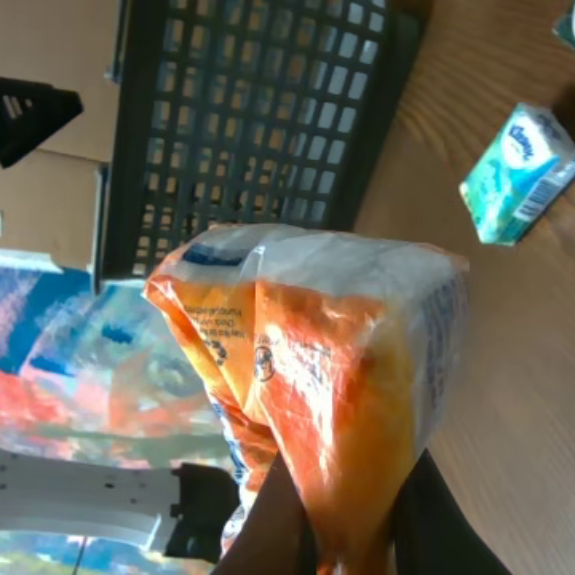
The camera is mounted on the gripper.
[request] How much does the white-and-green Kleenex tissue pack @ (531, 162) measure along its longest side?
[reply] Around 7.4 centimetres.
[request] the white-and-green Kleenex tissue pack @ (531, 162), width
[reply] Around 5.2 centimetres.
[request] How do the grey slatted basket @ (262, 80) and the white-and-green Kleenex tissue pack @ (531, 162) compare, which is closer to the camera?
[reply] The white-and-green Kleenex tissue pack.
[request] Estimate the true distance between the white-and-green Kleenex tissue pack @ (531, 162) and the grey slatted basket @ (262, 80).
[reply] Around 29.9 centimetres.
